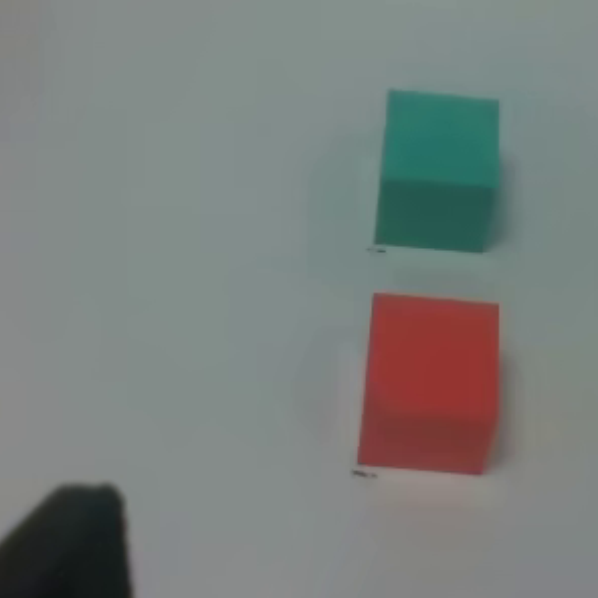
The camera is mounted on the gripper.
The red block at pixel (x=433, y=350) and the teal cube at pixel (x=437, y=194) sit about 67 millimetres from each other.
The real-world width of the red block at pixel (x=433, y=350) is close to 40 millimetres.
The teal cube at pixel (x=437, y=194) has a depth from the camera of 417 millimetres.
Side to side, the width of the teal cube at pixel (x=437, y=194) is about 39 millimetres.
